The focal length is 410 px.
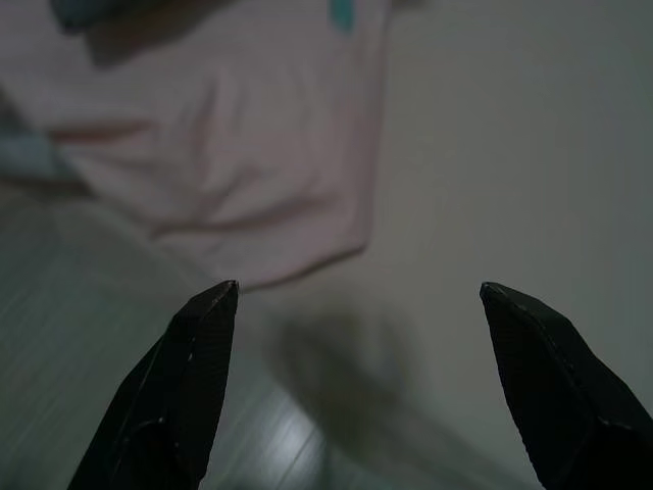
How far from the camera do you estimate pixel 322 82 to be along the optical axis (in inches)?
11.78

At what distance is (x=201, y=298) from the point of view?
100 mm

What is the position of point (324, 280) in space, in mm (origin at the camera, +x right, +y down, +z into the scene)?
(0, 31, 318)

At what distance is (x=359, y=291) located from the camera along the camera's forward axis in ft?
1.045

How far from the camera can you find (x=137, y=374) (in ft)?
0.247

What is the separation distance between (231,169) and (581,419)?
222 millimetres

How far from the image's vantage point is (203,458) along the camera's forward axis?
8.1 cm

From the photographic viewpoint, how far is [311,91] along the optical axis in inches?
11.44

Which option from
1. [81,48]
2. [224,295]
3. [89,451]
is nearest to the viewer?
[89,451]

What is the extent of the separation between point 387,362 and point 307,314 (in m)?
0.068

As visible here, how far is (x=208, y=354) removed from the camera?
8.7cm

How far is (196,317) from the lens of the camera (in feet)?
0.287

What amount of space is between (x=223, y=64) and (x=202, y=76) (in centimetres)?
1.8

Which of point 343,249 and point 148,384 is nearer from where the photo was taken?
point 148,384

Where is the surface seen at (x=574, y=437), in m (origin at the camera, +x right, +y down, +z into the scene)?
(0.043, 0.034, 0.071)

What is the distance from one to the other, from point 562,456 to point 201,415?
68 mm

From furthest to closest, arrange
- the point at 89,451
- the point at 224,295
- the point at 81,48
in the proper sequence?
the point at 81,48, the point at 224,295, the point at 89,451

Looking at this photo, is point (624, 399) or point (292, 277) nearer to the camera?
point (624, 399)

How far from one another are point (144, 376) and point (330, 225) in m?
0.226

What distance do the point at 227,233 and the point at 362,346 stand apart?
130mm

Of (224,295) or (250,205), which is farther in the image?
(250,205)

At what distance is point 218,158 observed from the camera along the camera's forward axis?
0.249m

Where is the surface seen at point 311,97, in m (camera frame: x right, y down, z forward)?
(-0.009, -0.101, 0.290)
